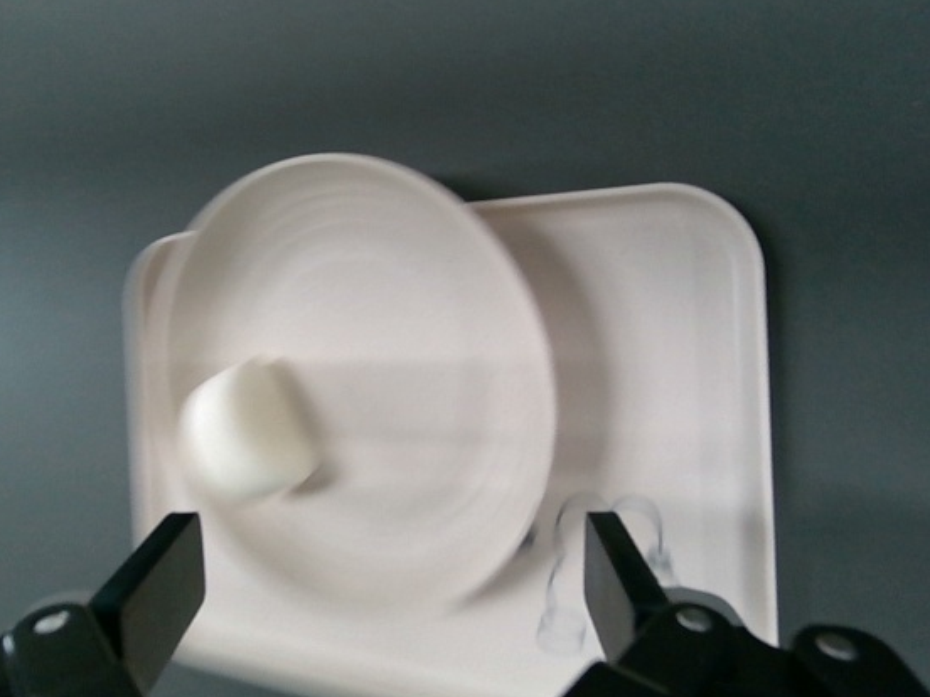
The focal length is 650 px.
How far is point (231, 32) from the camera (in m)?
0.328
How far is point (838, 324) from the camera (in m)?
0.224
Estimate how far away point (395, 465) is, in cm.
29.2
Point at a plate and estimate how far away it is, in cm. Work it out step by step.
Position in the image: (342, 268)
Opposite edges: (355, 157), (355, 601)
Apparent span = 601 - 157 = 444 px
Actual span ≈ 20.0 cm
Distance = focal length · actual span / apparent span = 650 · 20.0 / 444 = 29.3 cm
